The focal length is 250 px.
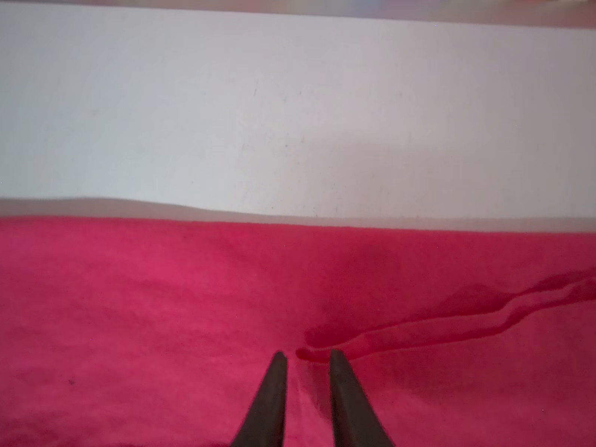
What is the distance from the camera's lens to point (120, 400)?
0.134 m

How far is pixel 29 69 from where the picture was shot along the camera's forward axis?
18.8 cm

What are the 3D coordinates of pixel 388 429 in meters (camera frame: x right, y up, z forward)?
(0.041, -0.086, 0.111)

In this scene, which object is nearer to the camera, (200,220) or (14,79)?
(200,220)

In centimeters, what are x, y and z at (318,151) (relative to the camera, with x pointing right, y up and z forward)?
(1.2, 3.8, 14.2)

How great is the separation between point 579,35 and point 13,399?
1.181 feet

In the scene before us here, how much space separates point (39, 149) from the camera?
174mm

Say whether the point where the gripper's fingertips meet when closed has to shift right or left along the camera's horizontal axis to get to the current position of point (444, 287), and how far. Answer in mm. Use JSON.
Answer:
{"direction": "right", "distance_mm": 67}

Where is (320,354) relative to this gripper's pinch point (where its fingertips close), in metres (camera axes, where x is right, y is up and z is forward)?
(0.009, -0.009, 0.026)

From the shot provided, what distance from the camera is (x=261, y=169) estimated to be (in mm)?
146

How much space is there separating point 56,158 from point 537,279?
28.2cm

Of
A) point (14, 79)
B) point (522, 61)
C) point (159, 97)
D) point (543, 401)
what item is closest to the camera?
point (543, 401)

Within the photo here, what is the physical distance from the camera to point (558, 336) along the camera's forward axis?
0.105 meters

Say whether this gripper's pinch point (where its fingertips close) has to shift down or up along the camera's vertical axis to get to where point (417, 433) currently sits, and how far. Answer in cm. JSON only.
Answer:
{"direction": "down", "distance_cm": 3.7}

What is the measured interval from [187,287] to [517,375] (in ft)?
0.525

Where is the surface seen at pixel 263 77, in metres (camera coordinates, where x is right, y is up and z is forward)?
(-0.021, 0.085, 0.156)

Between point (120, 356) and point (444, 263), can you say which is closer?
point (444, 263)

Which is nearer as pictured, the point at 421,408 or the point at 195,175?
the point at 421,408

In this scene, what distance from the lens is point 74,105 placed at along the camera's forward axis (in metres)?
0.176

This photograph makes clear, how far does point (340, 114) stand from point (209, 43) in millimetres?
100

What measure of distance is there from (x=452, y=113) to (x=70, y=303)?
235 mm

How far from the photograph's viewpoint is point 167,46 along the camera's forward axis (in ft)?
0.564

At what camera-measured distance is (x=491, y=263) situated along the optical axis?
0.373ft

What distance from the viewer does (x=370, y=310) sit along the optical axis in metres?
0.120

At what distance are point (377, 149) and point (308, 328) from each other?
96mm

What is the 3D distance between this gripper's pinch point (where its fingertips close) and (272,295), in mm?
40

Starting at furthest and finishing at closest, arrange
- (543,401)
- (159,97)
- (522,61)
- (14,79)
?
(14,79) → (159,97) → (522,61) → (543,401)
